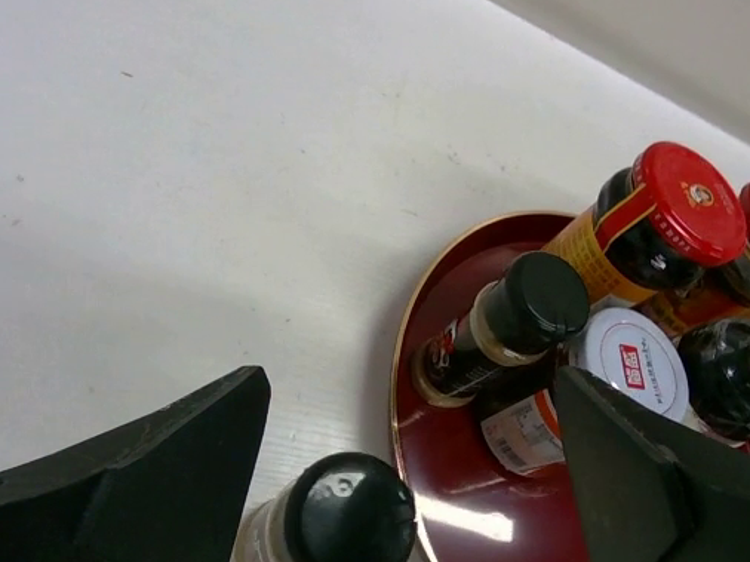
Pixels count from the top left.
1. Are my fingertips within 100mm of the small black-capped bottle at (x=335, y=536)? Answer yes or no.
Yes.
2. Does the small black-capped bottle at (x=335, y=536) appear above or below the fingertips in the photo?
Below.
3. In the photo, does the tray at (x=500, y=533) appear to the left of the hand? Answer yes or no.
No.
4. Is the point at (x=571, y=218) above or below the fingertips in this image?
Above.
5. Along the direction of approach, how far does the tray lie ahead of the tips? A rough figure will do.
21mm.
